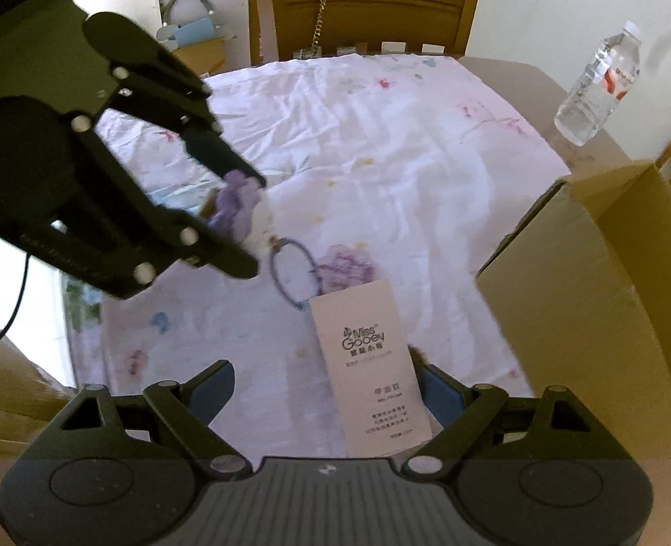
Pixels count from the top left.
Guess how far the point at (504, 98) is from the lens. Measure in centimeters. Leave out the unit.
38.2

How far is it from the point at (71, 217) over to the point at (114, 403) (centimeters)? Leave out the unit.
5.9

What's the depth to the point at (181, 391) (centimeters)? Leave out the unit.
9.1

